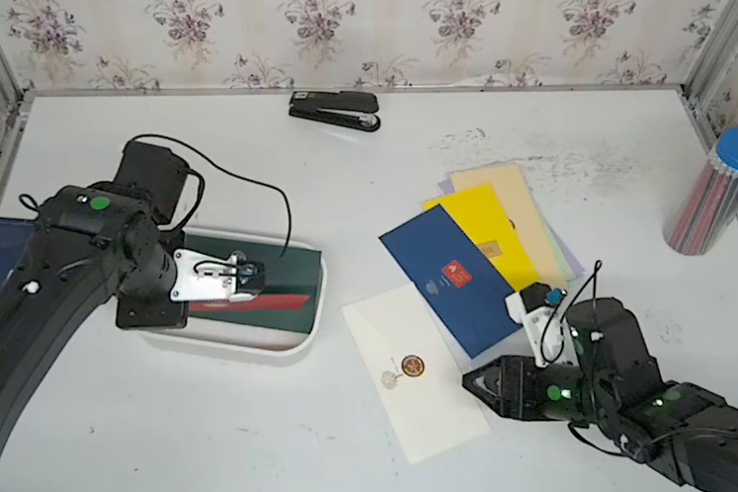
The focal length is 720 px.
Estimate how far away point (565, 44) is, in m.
1.223
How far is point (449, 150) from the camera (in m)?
1.163
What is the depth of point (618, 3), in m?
1.169
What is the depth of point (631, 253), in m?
1.030
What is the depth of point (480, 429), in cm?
87.7
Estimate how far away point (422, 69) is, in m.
1.247
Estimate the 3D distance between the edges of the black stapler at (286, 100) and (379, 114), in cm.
15.7
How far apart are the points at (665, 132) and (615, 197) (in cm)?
17.3
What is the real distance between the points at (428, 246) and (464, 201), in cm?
9.9
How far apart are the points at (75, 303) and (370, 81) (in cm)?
82.1
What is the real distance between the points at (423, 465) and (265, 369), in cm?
22.3
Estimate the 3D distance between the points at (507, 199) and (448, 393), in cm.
31.9
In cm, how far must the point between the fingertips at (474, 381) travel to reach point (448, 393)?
5.4
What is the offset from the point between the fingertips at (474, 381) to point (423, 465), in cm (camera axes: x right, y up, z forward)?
-6.4, -9.2, -1.8
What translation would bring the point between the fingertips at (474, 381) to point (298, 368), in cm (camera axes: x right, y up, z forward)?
-21.2, 0.0, 5.6
